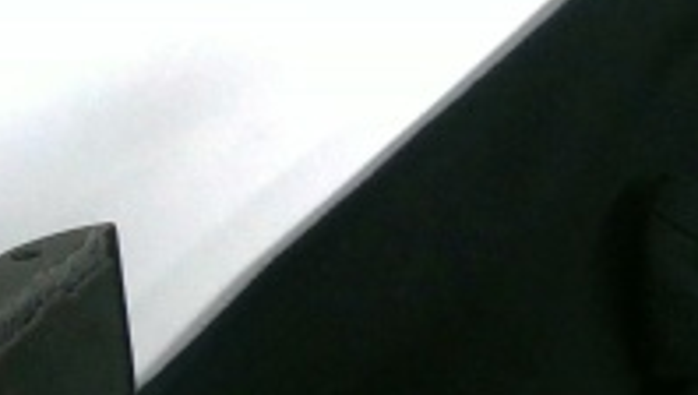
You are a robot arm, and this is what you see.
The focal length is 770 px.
Prompt: Is the garment at pixel (x=569, y=308) out past 100 mm from the camera?
Response: Yes.

Prompt: For this image, determine the depth of the surface at (x=364, y=54). I need it in millimeters.
Response: 204 mm.

Prompt: Does the gap between the lens and the surface at (x=629, y=86) exceed 500 mm?
Response: No.

Prompt: What's the z-distance of the surface at (x=15, y=171) from the camera in millimeters?
Response: 173 mm.

Prompt: Say the depth of the surface at (x=692, y=340). I need it in millimeters.
Response: 162 mm.

Prompt: Depth-wise, the surface at (x=89, y=259) or the surface at (x=354, y=315): which comes first?
Response: The surface at (x=89, y=259).

Prompt: How far away from the viewer does the surface at (x=241, y=195) sit in millimeters?
Response: 180 mm.

